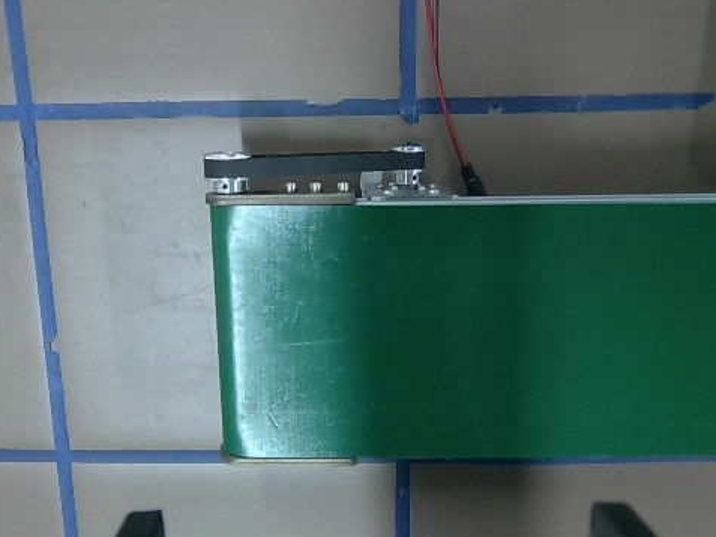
Prompt: Please identify which of the spot at <6, 330> and the spot at <661, 203> is nearest the camera.
Response: spot at <661, 203>

Prompt: Please identify which of the spot at <0, 123> and the spot at <209, 498> is nearest the camera.
Response: spot at <0, 123>

Prompt: How far are the spot at <209, 498> and the spot at <661, 203> from each other? Give it in m. Round it.
Response: 0.35

Prompt: Depth estimate for the spot at <108, 492>, please. Give it in m. Round it.
Response: 0.49

Prompt: How far off is the spot at <0, 123> from the spot at <108, 492>? Give it in m. Round it.
Response: 0.26

Prompt: depth of the spot at <553, 128>
Give it in m. Round it.
Response: 0.44

